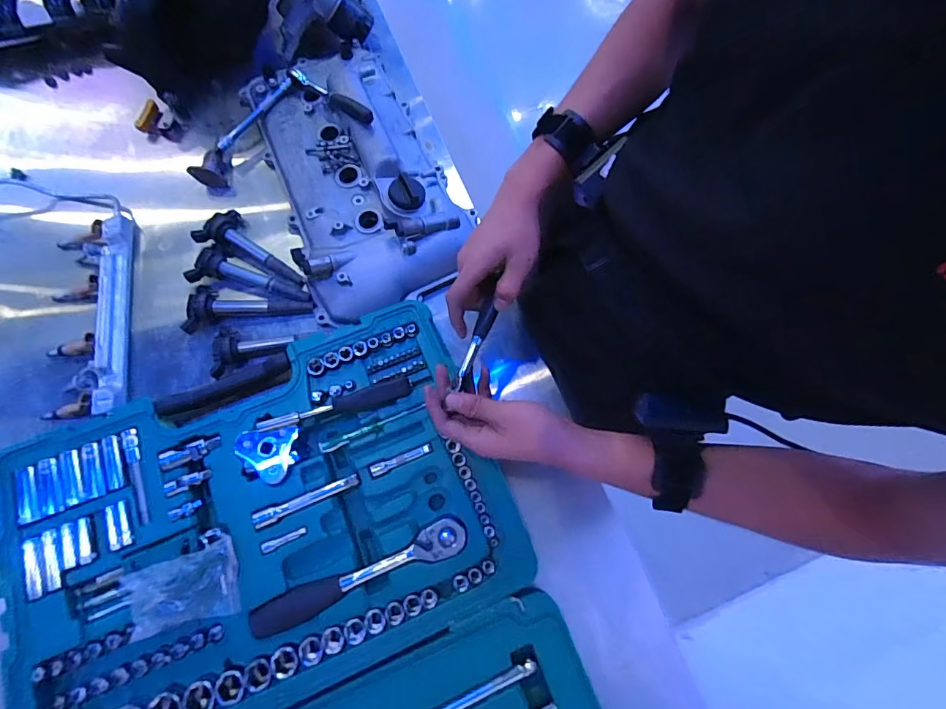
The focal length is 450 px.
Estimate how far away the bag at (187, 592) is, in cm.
48.6
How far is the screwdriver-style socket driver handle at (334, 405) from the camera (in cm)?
56.3
